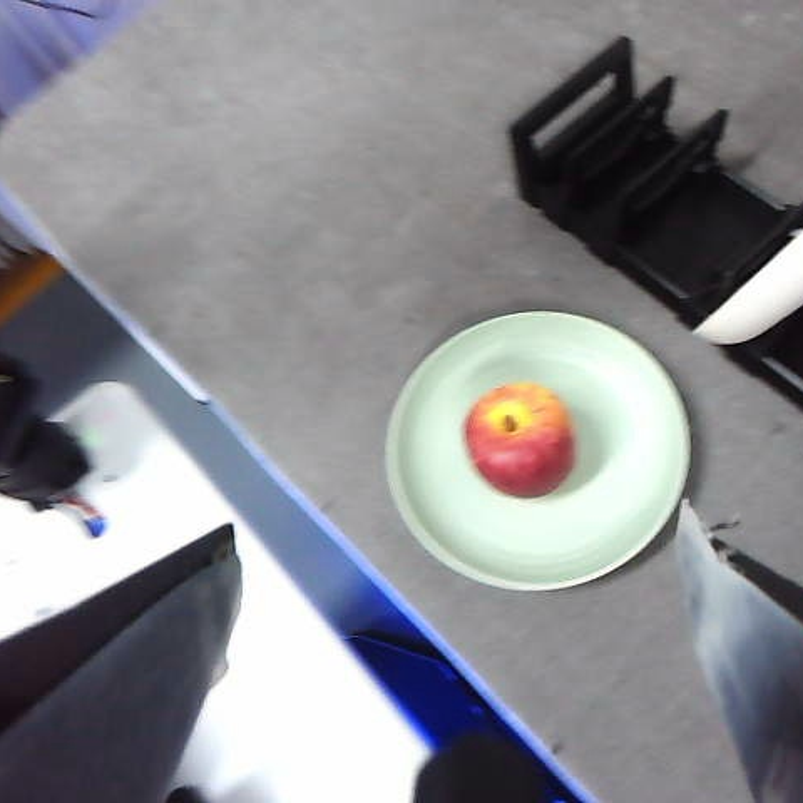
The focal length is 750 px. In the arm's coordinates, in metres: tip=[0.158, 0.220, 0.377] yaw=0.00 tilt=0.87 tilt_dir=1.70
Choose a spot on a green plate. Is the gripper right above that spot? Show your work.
Green plate: pixel (561, 539)
Going straight down, the gripper lands at: (551, 726)
Gap right in the image ≈ 0.013 m
Gap up in the image ≈ 0.111 m
Image right, in the arm's axes = (cos(yaw), sin(yaw)) = (cos(0.00), sin(0.00)) = (1.000, 0.000)
Image up, in the arm's axes = (-sin(yaw), cos(yaw)) = (0.000, 1.000)
Move = gap right · image right + gap up · image up = 0.013 · (1.000, 0.000) + 0.111 · (0.000, 1.000) = (0.013, 0.111) m
New position = tip + move = (0.158, 0.220) + (0.013, 0.111) = (0.171, 0.331) m
Length of the move = √(0.013² + 0.111²) = 0.112 m
Lined up (within 0.02 m)? 0.112 ≥ 0.02, so no
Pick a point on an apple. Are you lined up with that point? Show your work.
Apple: pixel (521, 434)
Going straight down, the gripper lands at: (551, 726)
Gap right in the image ≈ -0.007 m
Gap up in the image ≈ 0.159 m
Image right, in the arm's axes = (cos(yaw), sin(yaw)) = (cos(0.00), sin(0.00)) = (1.000, 0.000)
Image up, in the arm's axes = (-sin(yaw), cos(yaw)) = (0.000, 1.000)
Move = gap right · image right + gap up · image up = -0.007 · (1.000, 0.000) + 0.159 · (0.000, 1.000) = (-0.007, 0.159) m
New position = tip + move = (0.158, 0.220) + (-0.007, 0.159) = (0.151, 0.379) m
Length of the move = √((-0.007)² + 0.159²) = 0.159 m
Lined up (within 0.02 m)? 0.159 ≥ 0.02, so no
